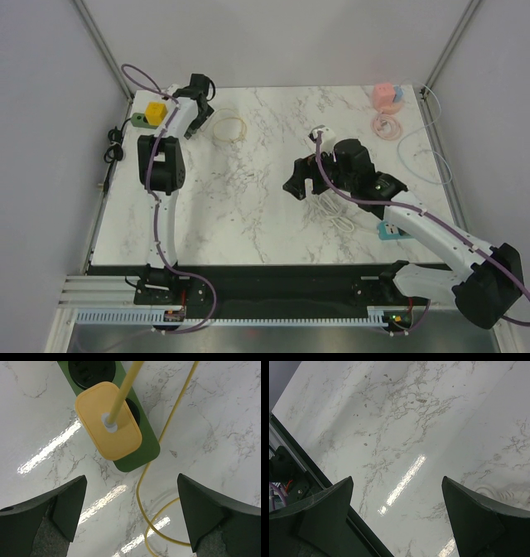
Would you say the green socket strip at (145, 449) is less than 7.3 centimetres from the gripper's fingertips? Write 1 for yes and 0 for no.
1
